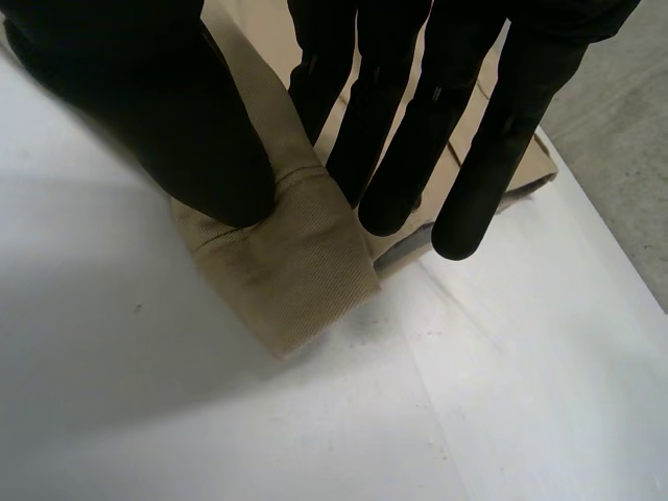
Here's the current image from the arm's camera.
<question>Going by depth from the camera, is the spot at <193, 463> the nearer one relative to the spot at <636, 380>? Reply YES or NO.</question>
<answer>YES</answer>
<question>What's the distance from my viewpoint to the spot at <76, 464>? A rough figure will do. Write numbers in words.</question>
<answer>eighty-seven millimetres</answer>
<question>What's the z-distance of the spot at <183, 339> from the camera? A rough figure will do. Write numbers in words.</question>
<answer>one hundred fourteen millimetres</answer>
<question>Work out how far the spot at <78, 446> is from the camera's viewpoint. A rough figure will do. Write numbers in words.</question>
<answer>ninety millimetres</answer>
<question>Depth of the spot at <612, 184> from the viewer? A rough figure will do. Write numbers in words.</question>
<answer>five hundred eighty millimetres</answer>
